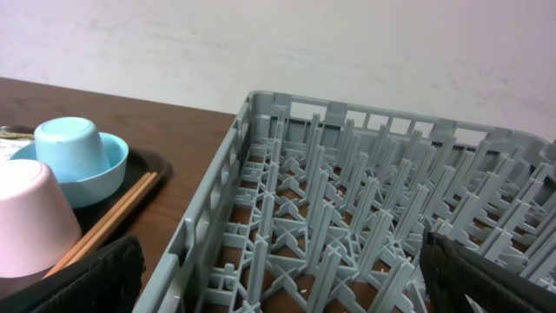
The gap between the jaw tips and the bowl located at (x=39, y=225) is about 9.7 in.
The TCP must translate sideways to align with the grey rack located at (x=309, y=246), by 1.3 in to the right.
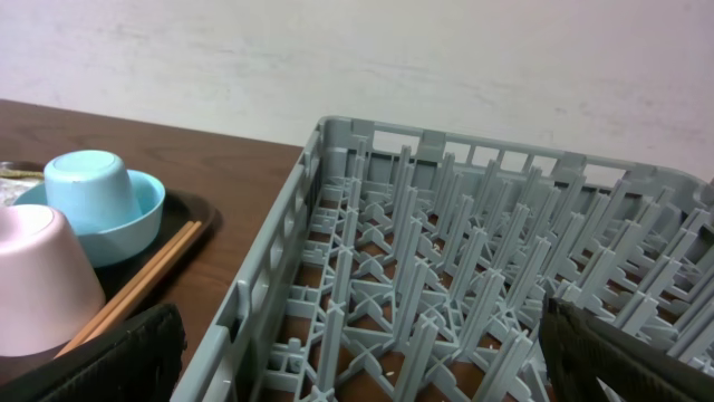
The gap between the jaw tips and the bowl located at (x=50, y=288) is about 9.6 in.
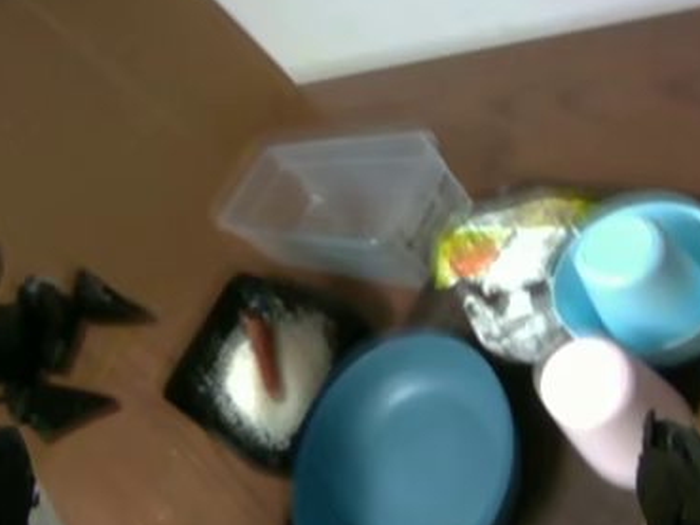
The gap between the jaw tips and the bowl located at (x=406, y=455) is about 17.6 in.
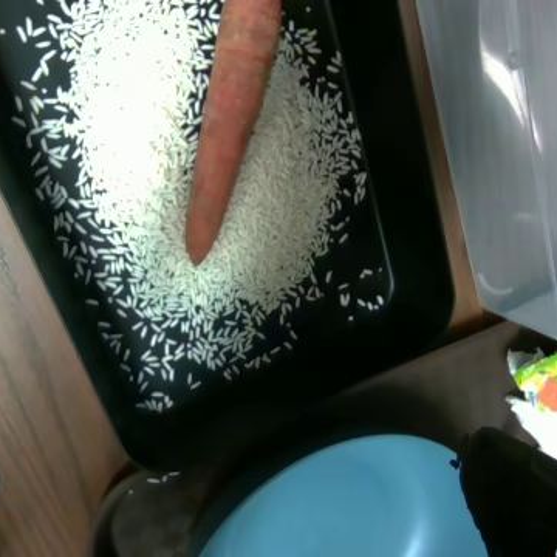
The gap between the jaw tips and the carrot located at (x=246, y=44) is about 7.1 in.
